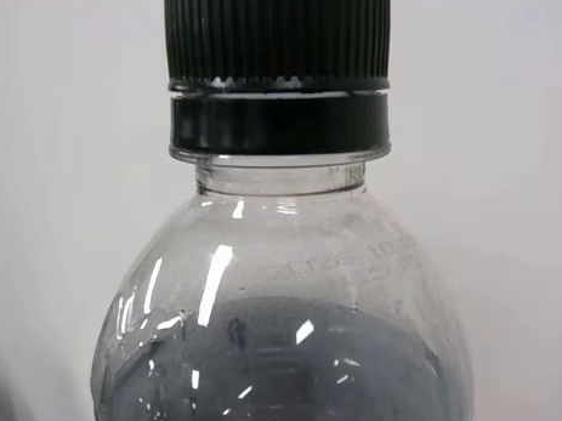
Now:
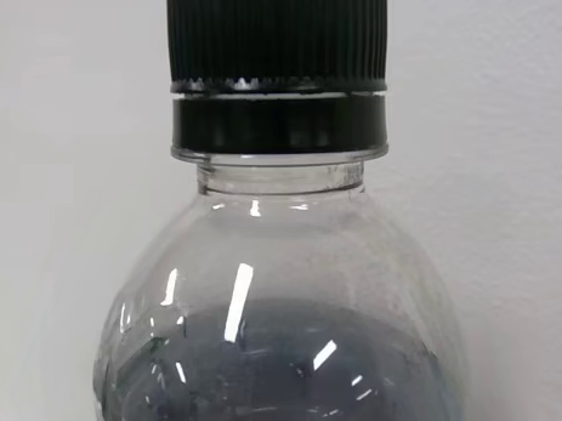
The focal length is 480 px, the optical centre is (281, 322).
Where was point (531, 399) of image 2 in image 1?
[516, 359]
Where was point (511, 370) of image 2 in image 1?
[503, 342]
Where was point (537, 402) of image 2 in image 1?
[519, 360]
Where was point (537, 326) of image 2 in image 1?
[511, 316]
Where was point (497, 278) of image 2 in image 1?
[487, 291]
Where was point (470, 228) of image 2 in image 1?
[470, 266]
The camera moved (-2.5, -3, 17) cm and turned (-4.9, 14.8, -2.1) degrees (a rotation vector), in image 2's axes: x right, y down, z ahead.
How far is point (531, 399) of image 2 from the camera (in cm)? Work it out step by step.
Same point in image 1: (516, 359)
Lens distortion: small
Without the rotation = (516, 359) rotated by (4.9, -14.8, 2.1) degrees = (376, 322)
Disparity in x = 376 - 531 = -155 px
Pixels from centre = 376 - 281 = 95 px
Depth = (focal length · move right - pixels from centre · move ahead) / disparity = (480 · (-2.5) - 95 · 17) / (-155) = (-1200 - 1615) / (-155) = -2815 / (-155) = 18.2 cm
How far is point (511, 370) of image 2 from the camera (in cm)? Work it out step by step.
Same point in image 1: (503, 342)
Lens distortion: small
Without the rotation = (503, 342) rotated by (4.9, -14.8, 2.1) degrees = (366, 306)
Disparity in x = 366 - 511 = -145 px
Pixels from centre = 366 - 281 = 85 px
Depth = (focal length · move right - pixels from centre · move ahead) / disparity = (480 · (-2.5) - 85 · 17) / (-145) = (-1200 - 1445) / (-145) = -2645 / (-145) = 18.2 cm
